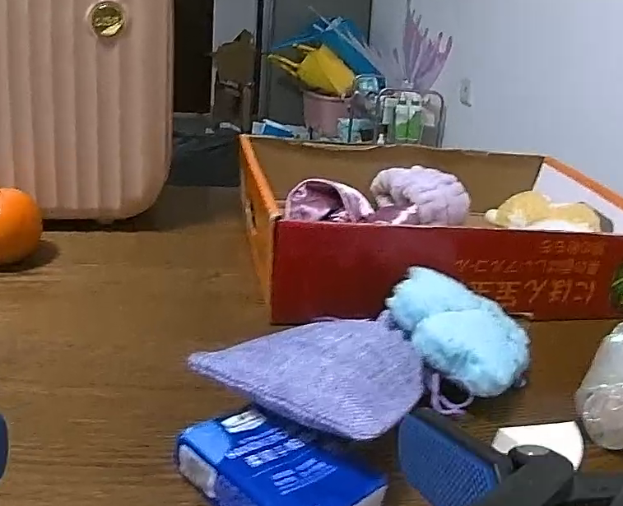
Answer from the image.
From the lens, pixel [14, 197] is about 41.8 cm away.
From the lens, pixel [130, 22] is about 43.7 cm away.
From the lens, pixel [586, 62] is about 131.0 cm away.
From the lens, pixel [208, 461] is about 23.3 cm away.
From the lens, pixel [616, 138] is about 122.4 cm away.
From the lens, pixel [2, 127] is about 44.5 cm away.
